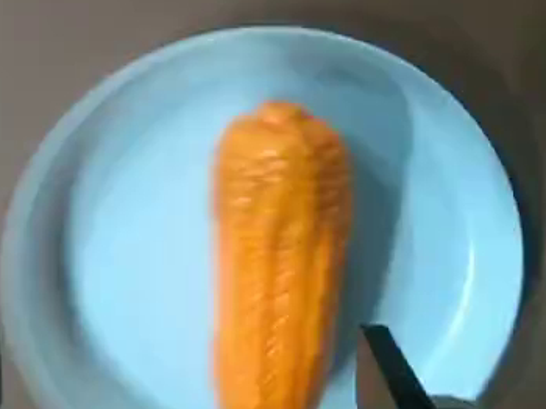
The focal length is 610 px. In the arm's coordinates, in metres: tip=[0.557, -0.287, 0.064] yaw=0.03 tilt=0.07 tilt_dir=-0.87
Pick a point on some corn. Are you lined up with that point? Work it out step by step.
Corn: pixel (280, 272)
Spot straight below the gripper: (184, 239)
Gap right in the picture ≈ 0.028 m
Gap up in the picture ≈ 0.004 m
Picture right, in the arm's axes = (cos(yaw), sin(yaw)) = (cos(0.03), sin(0.03)) = (1.000, 0.030)
Picture up, in the arm's axes = (-sin(yaw), cos(yaw)) = (-0.030, 1.000)
Move = gap right × picture right + gap up × picture up = 0.028 × (1.000, 0.030) + 0.004 × (-0.030, 1.000) = (0.028, 0.005) m
Goal = tip + move = (0.557, -0.287) + (0.028, 0.005) = (0.585, -0.282) m
Distance to move = √(0.028² + 0.005²) = 0.028 m
Lined up (within 0.02 m)? 0.028 ≥ 0.02, so no
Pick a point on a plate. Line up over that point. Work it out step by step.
Plate: pixel (448, 225)
Spot straight below the gripper: (184, 239)
Gap right in the picture ≈ 0.095 m
Gap up in the picture ≈ 0.003 m
Picture right, in the arm's axes = (cos(yaw), sin(yaw)) = (cos(0.03), sin(0.03)) = (1.000, 0.030)
Picture up, in the arm's axes = (-sin(yaw), cos(yaw)) = (-0.030, 1.000)
Move = gap right × picture right + gap up × picture up = 0.095 × (1.000, 0.030) + 0.003 × (-0.030, 1.000) = (0.095, 0.006) m
Goal = tip + move = (0.557, -0.287) + (0.095, 0.006) = (0.652, -0.281) m
Distance to move = √(0.095² + 0.006²) = 0.095 m
Lined up before moving (within 0.02 m)? 0.095 ≥ 0.02, so no
